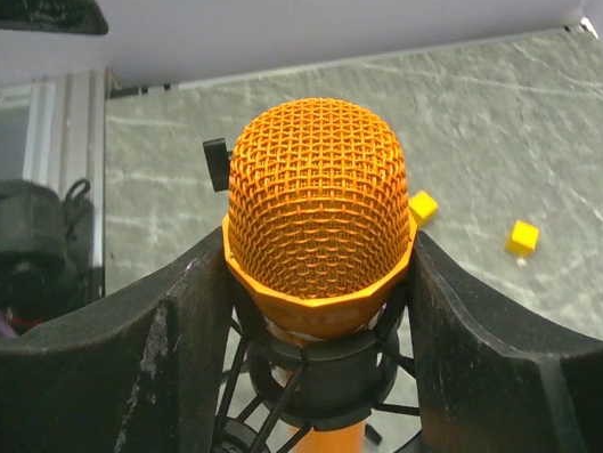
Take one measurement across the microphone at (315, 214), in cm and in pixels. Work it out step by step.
Actual size ≈ 5.8 cm
Edges: (294, 100), (339, 338)
Apparent size = √((339 − 294)² + (338 − 100)²) = 242 px
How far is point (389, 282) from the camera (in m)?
0.11
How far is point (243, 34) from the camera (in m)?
0.65
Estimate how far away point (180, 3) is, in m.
0.59
